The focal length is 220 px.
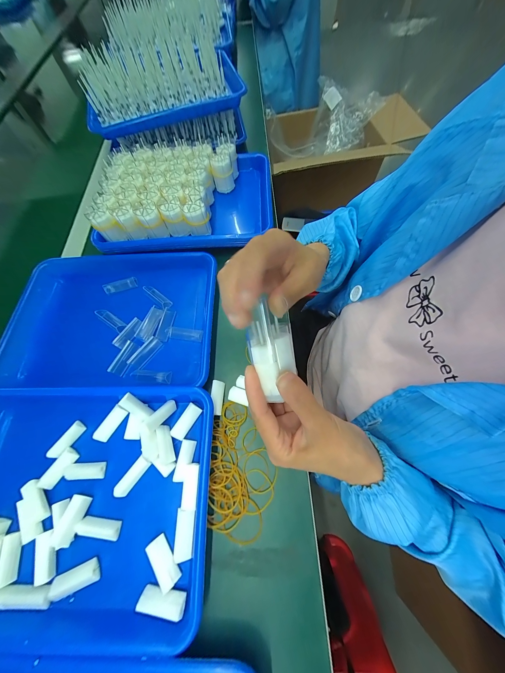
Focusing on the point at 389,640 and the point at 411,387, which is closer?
the point at 411,387

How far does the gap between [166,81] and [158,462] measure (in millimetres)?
791

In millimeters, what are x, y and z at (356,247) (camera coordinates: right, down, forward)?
(137, -119, 296)

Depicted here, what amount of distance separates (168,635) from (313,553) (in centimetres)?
16.0

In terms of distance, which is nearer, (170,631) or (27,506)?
(170,631)

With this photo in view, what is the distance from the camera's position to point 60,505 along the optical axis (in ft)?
0.872

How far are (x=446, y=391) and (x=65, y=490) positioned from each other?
1.386 feet

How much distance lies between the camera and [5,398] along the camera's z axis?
313 mm

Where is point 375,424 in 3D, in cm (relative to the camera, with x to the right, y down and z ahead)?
(13.1, 9.4, 23.8)

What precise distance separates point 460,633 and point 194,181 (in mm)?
1164

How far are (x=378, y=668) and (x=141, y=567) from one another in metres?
0.559

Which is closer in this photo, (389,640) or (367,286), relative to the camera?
(367,286)

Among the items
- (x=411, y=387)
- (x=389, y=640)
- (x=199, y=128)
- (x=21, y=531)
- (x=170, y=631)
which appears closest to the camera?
(x=411, y=387)

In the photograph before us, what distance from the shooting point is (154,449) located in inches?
10.76

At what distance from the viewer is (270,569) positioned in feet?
0.810

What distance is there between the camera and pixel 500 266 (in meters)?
0.150

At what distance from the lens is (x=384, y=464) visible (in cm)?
19.2

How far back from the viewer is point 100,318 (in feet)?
1.231

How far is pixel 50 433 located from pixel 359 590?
892 millimetres

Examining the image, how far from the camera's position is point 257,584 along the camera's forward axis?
243 millimetres

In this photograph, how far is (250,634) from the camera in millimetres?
228

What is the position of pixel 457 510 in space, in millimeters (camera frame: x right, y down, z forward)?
(198, 169, 216)

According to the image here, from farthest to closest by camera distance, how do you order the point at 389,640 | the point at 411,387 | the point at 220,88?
the point at 389,640
the point at 220,88
the point at 411,387
